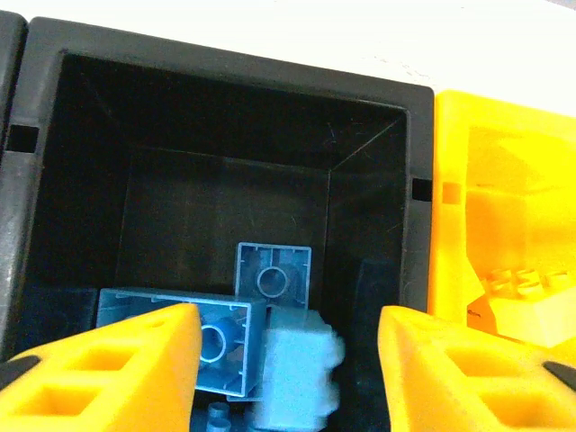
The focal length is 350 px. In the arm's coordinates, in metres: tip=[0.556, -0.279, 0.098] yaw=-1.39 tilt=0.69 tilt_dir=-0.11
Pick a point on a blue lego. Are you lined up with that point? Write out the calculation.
Blue lego: at (273, 272)
Going straight down, the gripper lands at: (268, 308)
Offset right in the picture: about 0.004 m
Offset up in the picture: about 0.013 m
Picture right, in the arm's axes = (cos(yaw), sin(yaw)) = (cos(-1.39), sin(-1.39)) = (0.180, -0.984)
Picture up, in the arm's axes = (-sin(yaw), cos(yaw)) = (0.984, 0.180)
Move = offset right * picture right + offset up * picture up = 0.004 * (0.180, -0.984) + 0.013 * (0.984, 0.180) = (0.014, -0.002) m
Target = tip + move = (0.556, -0.279) + (0.014, -0.002) = (0.570, -0.281) m
Length of the move = sqrt(0.014^2 + (-0.002)^2) = 0.014 m
Lined up (within 0.02 m)? 0.014 < 0.02, so yes
